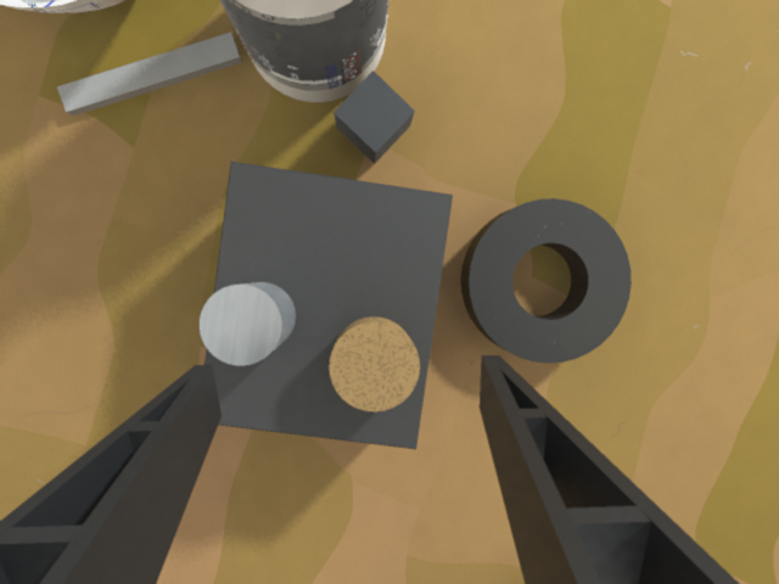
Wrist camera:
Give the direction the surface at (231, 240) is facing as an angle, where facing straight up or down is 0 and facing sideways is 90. about 0°
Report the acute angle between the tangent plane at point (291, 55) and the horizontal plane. about 90°
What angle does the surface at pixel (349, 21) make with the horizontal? about 90°
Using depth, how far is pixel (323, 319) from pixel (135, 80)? about 5.3 inches
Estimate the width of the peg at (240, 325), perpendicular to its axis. about 0.9 inches
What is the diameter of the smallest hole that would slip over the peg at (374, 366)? about 1.1 inches
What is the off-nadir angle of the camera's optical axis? about 4°
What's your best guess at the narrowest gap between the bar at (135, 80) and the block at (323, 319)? about 2.1 inches
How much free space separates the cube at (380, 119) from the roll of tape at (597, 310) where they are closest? about 2.1 inches
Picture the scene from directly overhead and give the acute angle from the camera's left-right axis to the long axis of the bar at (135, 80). about 18°
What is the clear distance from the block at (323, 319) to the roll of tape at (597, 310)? about 0.7 inches
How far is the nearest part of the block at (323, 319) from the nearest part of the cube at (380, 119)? about 0.7 inches
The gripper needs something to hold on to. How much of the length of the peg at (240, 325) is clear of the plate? about 1.2 inches
